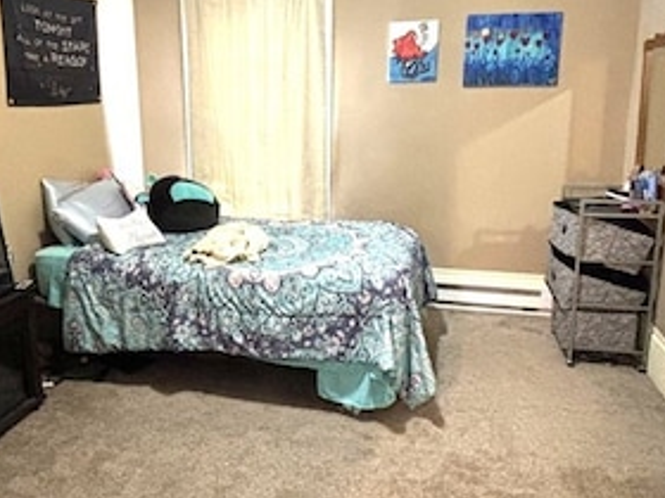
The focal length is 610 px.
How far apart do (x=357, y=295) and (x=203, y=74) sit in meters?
2.21

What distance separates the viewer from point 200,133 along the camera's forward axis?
4147mm

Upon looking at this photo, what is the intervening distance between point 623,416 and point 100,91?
3.28 metres

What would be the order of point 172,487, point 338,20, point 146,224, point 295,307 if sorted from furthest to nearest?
1. point 338,20
2. point 146,224
3. point 295,307
4. point 172,487

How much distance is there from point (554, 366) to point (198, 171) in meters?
2.51

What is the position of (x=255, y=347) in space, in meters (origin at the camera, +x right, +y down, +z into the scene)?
(-0.37, 0.43, 2.74)

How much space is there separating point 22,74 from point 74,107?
504 millimetres

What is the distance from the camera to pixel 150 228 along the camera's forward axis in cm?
325

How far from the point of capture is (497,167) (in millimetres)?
3992

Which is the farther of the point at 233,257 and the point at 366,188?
the point at 366,188

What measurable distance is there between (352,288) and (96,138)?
6.84ft

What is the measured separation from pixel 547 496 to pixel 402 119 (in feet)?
7.94

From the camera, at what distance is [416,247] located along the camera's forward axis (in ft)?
11.1

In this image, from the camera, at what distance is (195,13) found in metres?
3.94

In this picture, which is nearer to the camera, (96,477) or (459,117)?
(96,477)

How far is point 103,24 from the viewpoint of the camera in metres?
3.67

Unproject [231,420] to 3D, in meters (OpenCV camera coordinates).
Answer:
(-0.47, 0.74, 2.70)

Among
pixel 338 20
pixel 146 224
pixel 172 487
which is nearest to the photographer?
pixel 172 487

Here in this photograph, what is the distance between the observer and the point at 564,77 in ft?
12.5

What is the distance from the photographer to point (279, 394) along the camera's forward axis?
2.95m

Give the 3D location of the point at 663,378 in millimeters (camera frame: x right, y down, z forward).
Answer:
(1461, 568, 3096)

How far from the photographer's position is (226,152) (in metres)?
4.16

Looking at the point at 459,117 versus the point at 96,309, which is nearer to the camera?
the point at 96,309
